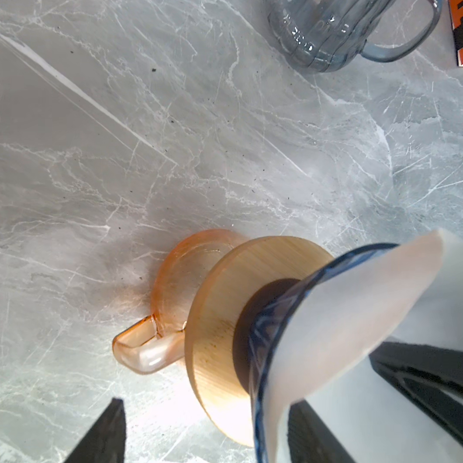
* **fingertip distance (the wooden disc seen at (223, 318)) (centimeters):** 4.6
